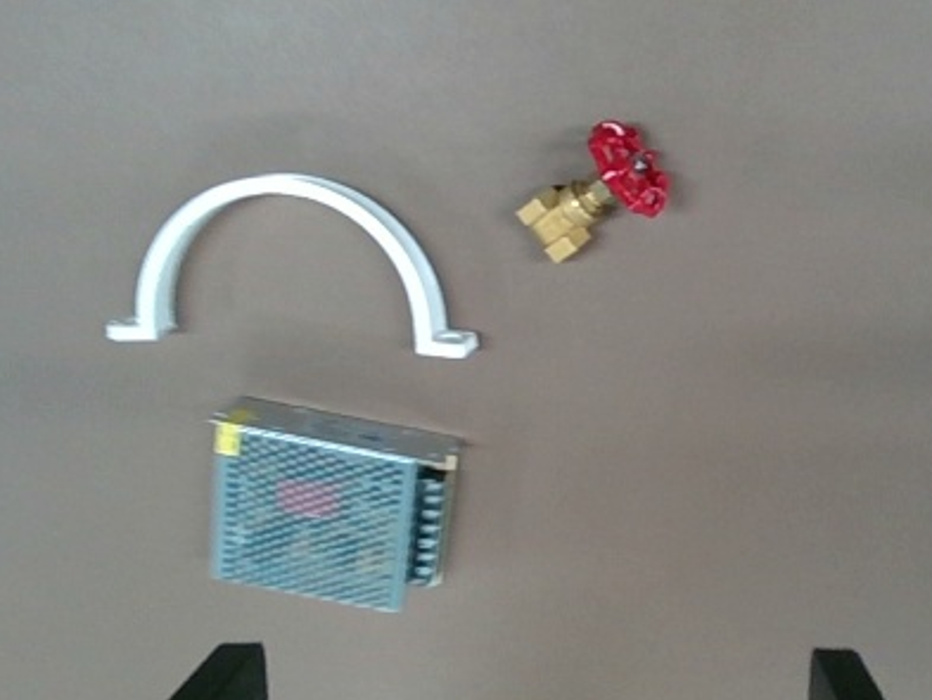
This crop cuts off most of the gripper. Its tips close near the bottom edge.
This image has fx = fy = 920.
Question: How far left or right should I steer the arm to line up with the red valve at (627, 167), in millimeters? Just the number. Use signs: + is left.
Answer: -25

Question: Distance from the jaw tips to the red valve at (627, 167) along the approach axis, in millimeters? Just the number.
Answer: 287

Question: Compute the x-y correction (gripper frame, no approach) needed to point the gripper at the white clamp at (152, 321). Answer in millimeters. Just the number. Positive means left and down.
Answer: 231, -48

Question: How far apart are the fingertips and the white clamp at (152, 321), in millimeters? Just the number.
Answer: 413

